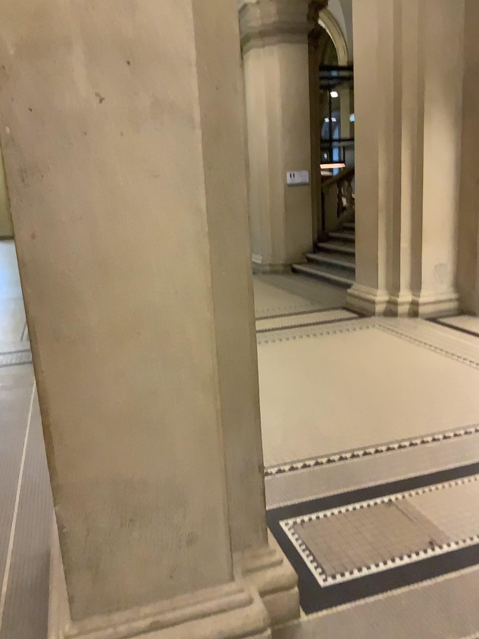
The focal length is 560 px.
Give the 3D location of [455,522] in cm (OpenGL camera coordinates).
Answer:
(101, -95, -263)

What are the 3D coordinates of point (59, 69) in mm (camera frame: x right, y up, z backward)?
(-471, 655, -1454)

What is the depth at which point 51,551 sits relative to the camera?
5.97 ft

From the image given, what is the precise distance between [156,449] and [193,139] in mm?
943

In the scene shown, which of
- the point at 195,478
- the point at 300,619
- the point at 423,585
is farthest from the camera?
the point at 423,585

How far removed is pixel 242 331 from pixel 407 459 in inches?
72.9

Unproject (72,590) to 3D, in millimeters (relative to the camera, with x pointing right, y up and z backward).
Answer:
(-519, -844, -1752)

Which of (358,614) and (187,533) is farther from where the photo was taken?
(358,614)

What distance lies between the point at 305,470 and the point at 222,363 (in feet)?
5.08

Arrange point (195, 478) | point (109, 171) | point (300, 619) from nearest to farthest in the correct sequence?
point (109, 171) < point (195, 478) < point (300, 619)

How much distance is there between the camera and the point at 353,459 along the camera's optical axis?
3.28 m

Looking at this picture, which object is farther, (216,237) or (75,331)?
(216,237)

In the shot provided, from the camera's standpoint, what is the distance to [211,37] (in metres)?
1.69

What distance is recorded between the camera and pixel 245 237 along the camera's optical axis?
1852mm

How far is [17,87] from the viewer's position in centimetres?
144

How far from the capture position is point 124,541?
178cm

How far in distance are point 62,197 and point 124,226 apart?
184 millimetres

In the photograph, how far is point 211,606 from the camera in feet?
6.19

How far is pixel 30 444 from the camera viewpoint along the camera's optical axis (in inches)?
147

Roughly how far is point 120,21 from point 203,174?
1.56 ft

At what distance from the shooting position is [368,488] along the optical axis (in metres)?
2.95

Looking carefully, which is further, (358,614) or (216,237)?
(358,614)

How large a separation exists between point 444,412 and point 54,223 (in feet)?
10.5
